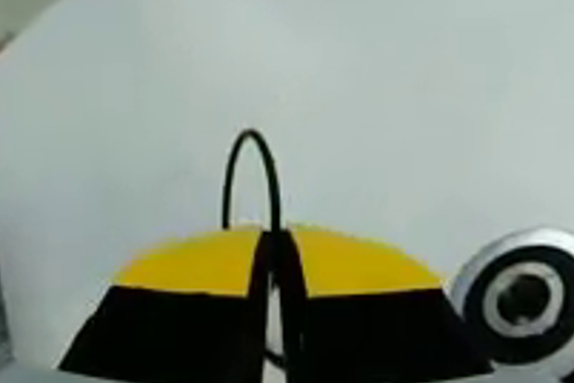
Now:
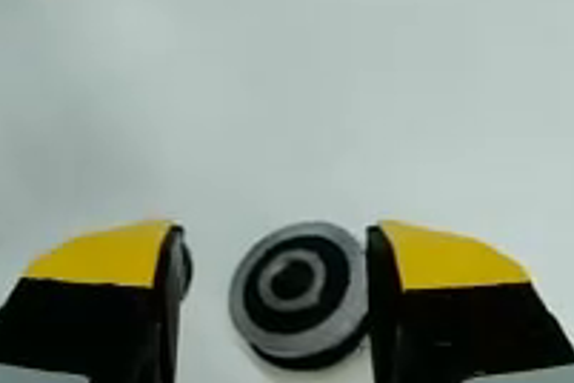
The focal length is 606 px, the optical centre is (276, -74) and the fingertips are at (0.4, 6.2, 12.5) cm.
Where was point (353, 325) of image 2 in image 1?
out of view
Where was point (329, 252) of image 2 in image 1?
[565, 264]
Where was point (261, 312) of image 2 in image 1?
[488, 340]
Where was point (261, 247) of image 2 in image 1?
[484, 261]
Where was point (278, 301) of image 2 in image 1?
[507, 326]
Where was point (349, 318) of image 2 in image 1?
out of view
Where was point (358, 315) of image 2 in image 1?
out of view
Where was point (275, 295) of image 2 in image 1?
[503, 319]
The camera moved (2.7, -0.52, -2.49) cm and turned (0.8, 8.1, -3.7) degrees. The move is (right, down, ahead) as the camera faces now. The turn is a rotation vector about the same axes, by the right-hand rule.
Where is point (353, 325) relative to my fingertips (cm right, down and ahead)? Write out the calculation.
Same point in image 1: out of view, so can't triangulate
Depth ≈ 13.1 cm
Right of the camera ≈ 2.0 cm
Down from the camera ≈ 10.3 cm
From the fingertips = (right, down, depth) − fingertips = (2.0, 10.3, 13.1) − (0.4, 6.2, 12.5) = (1.6, 4.1, 0.6) cm
If I closed now, would that point be between the fingertips? no
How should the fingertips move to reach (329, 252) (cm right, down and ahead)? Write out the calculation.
Same point in image 1: (565, 264)
Lens distortion: too large to triangulate
Depth ≈ 14.8 cm
Right of the camera ≈ 1.5 cm
Down from the camera ≈ 8.9 cm
From the fingertips = (right, down, depth) − fingertips = (1.5, 8.9, 14.8) − (0.4, 6.2, 12.5) = (1.1, 2.7, 2.3) cm
If I closed now, would that point be between the fingertips? no
